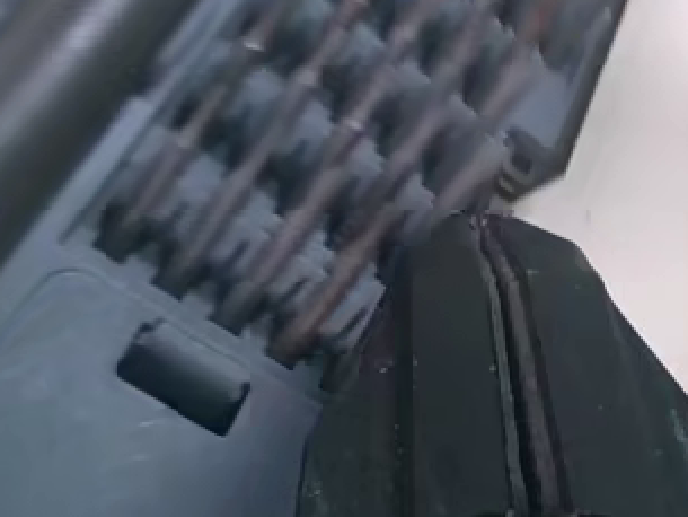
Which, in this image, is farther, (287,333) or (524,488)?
(287,333)

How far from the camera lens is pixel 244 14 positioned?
0.380 ft

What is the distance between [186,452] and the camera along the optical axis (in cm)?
9.7

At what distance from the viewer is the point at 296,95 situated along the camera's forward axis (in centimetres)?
11.5

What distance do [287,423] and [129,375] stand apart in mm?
18

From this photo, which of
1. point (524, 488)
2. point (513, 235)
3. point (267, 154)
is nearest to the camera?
point (524, 488)

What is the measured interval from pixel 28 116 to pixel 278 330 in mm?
36

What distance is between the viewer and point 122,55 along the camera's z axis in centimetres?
10.5

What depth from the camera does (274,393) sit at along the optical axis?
0.103 meters

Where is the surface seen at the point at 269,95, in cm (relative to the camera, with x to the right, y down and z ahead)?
(-0.9, -2.1, 11.3)

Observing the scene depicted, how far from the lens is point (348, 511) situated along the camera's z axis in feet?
0.203

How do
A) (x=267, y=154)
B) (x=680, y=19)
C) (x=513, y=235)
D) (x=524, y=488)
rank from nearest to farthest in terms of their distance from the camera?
(x=524, y=488)
(x=513, y=235)
(x=267, y=154)
(x=680, y=19)

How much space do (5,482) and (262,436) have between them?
0.026 m

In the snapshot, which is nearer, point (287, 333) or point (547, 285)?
point (547, 285)

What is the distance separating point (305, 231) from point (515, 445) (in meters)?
0.053

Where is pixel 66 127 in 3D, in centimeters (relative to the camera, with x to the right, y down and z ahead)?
(-3.1, -1.5, 10.0)

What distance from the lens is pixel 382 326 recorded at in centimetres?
8.0

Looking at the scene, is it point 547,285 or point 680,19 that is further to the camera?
point 680,19

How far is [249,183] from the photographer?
10.8cm

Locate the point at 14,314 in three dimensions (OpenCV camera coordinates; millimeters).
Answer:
(-34, 6, 94)

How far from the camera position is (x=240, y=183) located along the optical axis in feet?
0.353

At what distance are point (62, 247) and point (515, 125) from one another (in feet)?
0.222
